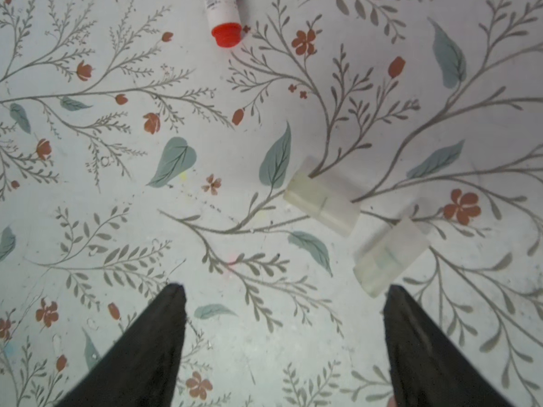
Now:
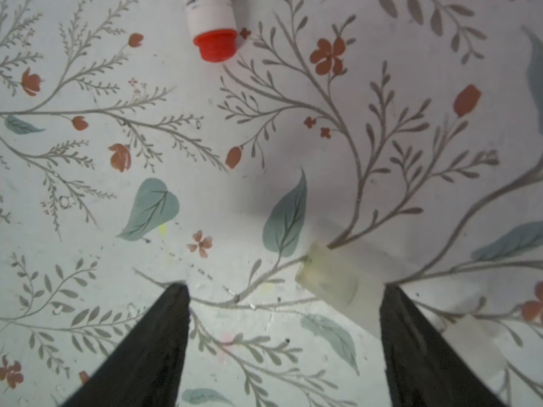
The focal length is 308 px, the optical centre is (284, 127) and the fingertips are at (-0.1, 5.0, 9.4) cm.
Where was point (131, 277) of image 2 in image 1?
[156, 216]
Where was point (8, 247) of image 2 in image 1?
[54, 202]
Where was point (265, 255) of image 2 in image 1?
[261, 189]
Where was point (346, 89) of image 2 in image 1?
[317, 63]
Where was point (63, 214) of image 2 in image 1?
[103, 171]
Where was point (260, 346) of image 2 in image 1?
[257, 262]
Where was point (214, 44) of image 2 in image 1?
[226, 33]
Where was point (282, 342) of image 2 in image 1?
[274, 256]
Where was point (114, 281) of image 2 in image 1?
[142, 221]
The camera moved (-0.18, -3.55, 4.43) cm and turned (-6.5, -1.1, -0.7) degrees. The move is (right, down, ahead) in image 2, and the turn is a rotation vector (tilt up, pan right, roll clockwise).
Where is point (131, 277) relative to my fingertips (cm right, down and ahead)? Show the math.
In image 1: (156, 216)
Lens distortion: small
Corrected for the turn = (156, 216) rotated by (6.5, 1.1, 0.7) degrees = (165, 177)
Parallax in y = 177 − 277 = -100 px
Pixels from centre = 177 − 127 = 50 px
Depth = (focal length × move down − pixels from centre × move ahead) / parallax = (308 × (-3.55) − 50 × 4.43) / (-100) = (-1093.4 − 221.5) / (-100) = -1314.9 / (-100) = 13.1 cm
Right of the camera ≈ -6.5 cm
Down from the camera ≈ 6.0 cm
From the fingertips = (right, down, depth) − fingertips = (-6.5, 6.0, 13.1) − (-0.1, 5.0, 9.4) = (-6.4, 1.0, 3.7) cm
Is that point where the fingertips would close? no
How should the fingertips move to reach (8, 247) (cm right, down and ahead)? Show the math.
In image 1: (54, 202)
Lens distortion: small
Corrected for the turn = (54, 202) rotated by (6.5, 1.1, 0.7) degrees = (67, 162)
Parallax in y = 162 − 247 = -85 px
Pixels from centre = 162 − 127 = 35 px
Depth = (focal length × move down − pixels from centre × move ahead) / parallax = (308 × (-3.55) − 35 × 4.43) / (-85) = (-1093.4 − 155.05) / (-85) = -1248.45 / (-85) = 14.7 cm
Right of the camera ≈ -13.3 cm
Down from the camera ≈ 5.4 cm
From the fingertips = (right, down, depth) − fingertips = (-13.3, 5.4, 14.7) − (-0.1, 5.0, 9.4) = (-13.2, 0.4, 5.3) cm
Is that point where the fingertips would close? no
